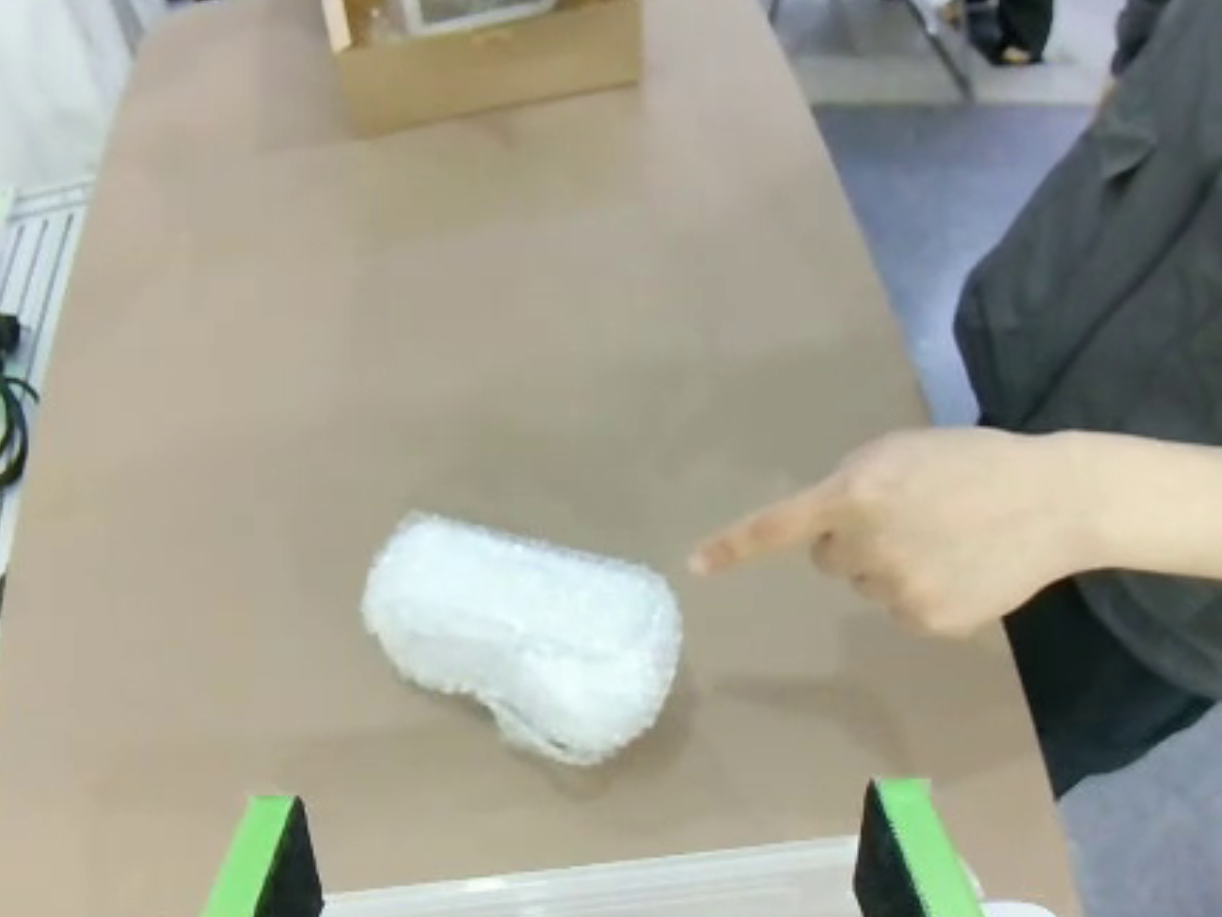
Q: Do you know how wide the wrapped clock is? Roughly is fine. Reply in plain English.
A: 9cm
Q: What is the longest dimension of the wrapped clock? Roughly is fine. Reply in plain English.
A: Around 15cm long.
Q: distance camera the cardboard box
Roughly is fine. Reply in plain English.
A: It's about 76cm away.
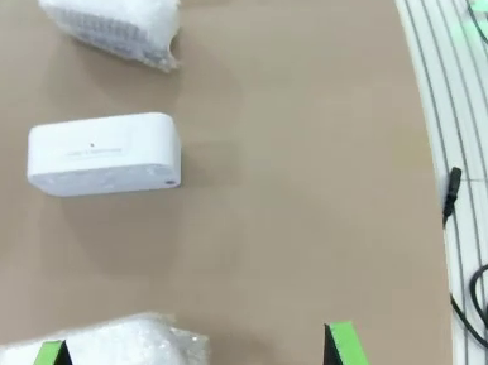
Q: What is the longest dimension of the bare clock? Roughly is fine. Reply in plain English.
A: Around 14cm long.
Q: distance camera the bare clock
Roughly is fine. Reply in plain English.
A: It's about 38cm away.
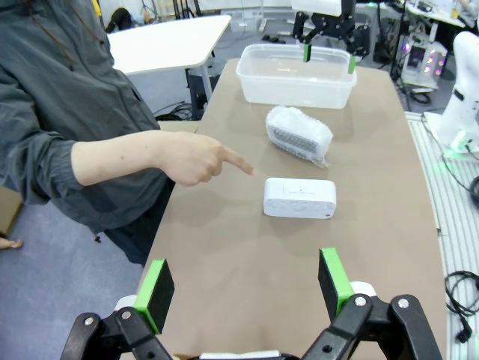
Q: What is the longest dimension of the bare white unwrapped clock at 299,199? Roughly is fine. Reply in plain English.
A: Around 13cm long.
Q: distance camera the wrapped clock at 299,133
Roughly is fine. Reply in plain English.
A: It's about 57cm away.
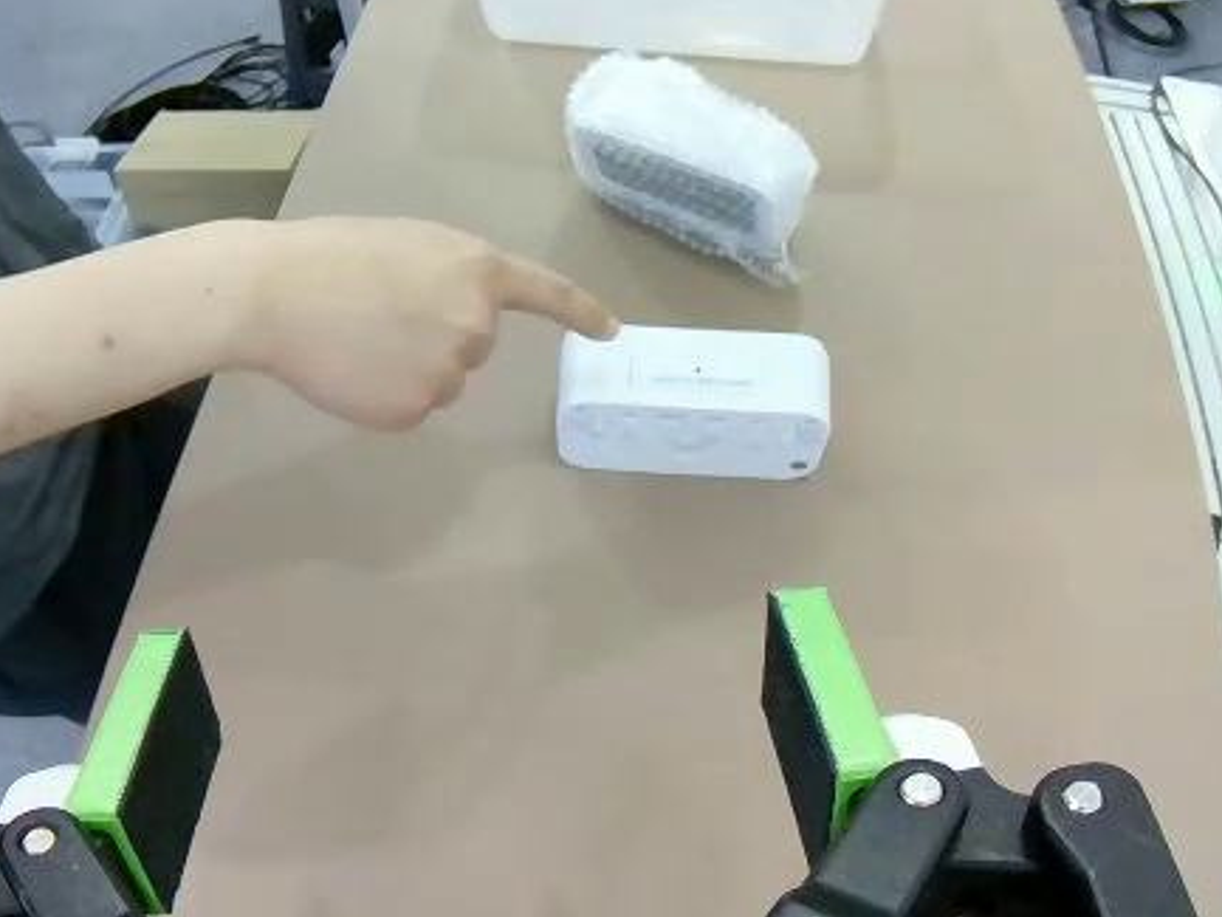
Q: What is the longest dimension of the smooth white rectangular bare clock? Roughly is fine. Reply in plain English.
A: Around 13cm long.
Q: distance camera the smooth white rectangular bare clock
Roughly is fine. Reply in plain English.
A: It's about 48cm away.
